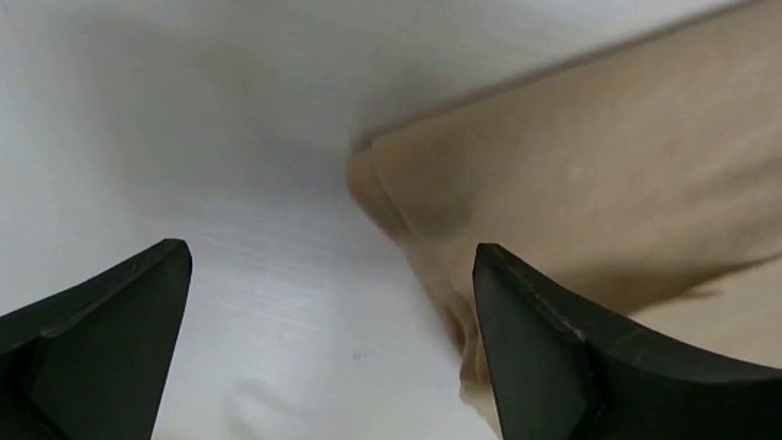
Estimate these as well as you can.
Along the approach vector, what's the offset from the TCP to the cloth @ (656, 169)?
1.8 centimetres along the approach axis.
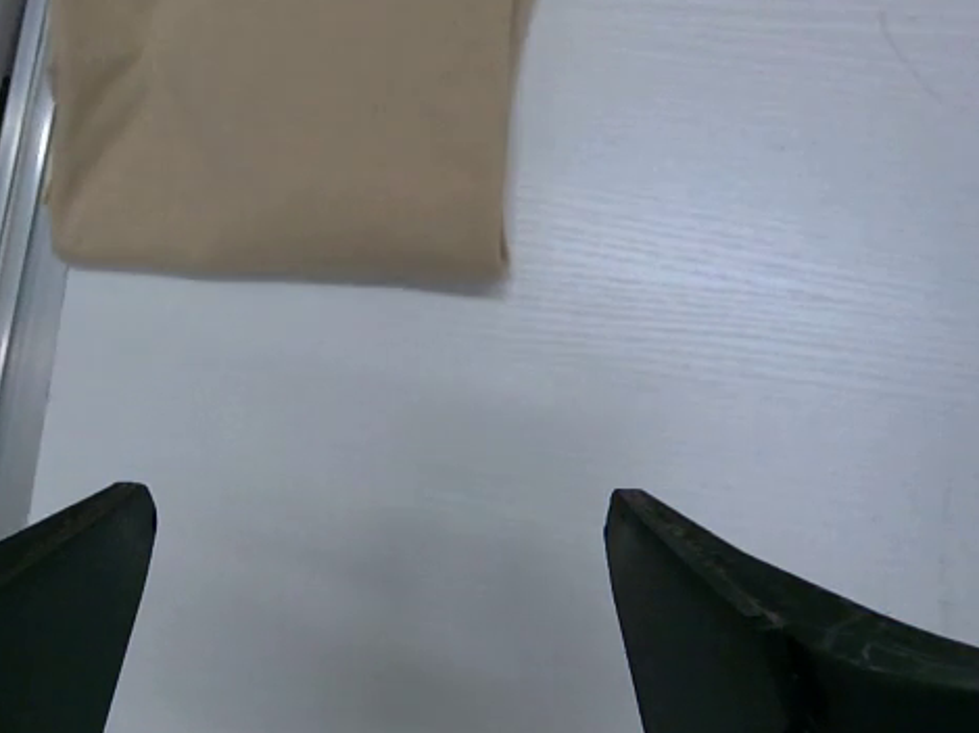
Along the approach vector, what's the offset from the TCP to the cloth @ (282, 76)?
21.3 centimetres along the approach axis.
